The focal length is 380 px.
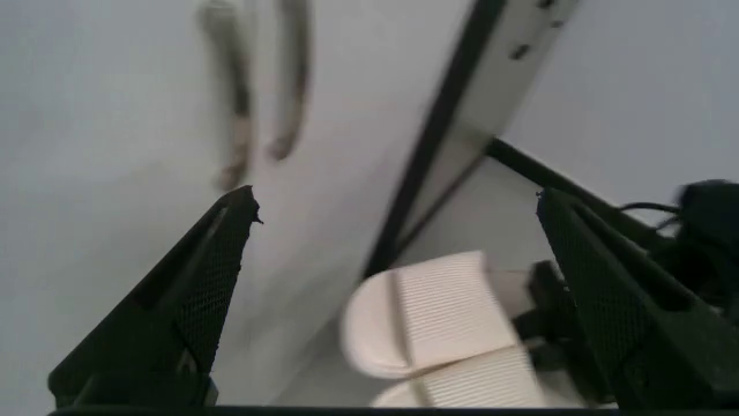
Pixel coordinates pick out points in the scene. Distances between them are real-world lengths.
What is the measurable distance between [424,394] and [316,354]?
0.40m

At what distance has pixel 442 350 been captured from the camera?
293 millimetres

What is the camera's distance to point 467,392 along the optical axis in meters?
0.28

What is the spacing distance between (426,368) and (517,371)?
6.9 cm

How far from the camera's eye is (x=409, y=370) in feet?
0.97

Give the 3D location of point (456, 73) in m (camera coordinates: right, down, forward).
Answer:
(0.107, -0.162, 0.442)

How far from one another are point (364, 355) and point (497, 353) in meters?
0.10

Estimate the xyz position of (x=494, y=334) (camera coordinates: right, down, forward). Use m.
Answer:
(0.103, 0.098, 0.299)

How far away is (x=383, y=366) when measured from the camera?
30.2cm

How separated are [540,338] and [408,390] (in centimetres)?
11.4

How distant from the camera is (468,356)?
0.29m

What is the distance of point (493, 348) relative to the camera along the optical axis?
0.29 metres

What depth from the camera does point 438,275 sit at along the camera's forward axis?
12.91 inches

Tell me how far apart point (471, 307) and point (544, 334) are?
0.195 ft

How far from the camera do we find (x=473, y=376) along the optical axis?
11.15 inches

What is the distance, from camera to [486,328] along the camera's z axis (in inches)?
11.87

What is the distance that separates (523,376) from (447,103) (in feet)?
1.00

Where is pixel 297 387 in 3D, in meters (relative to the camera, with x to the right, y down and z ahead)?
(-0.109, 0.284, 0.604)
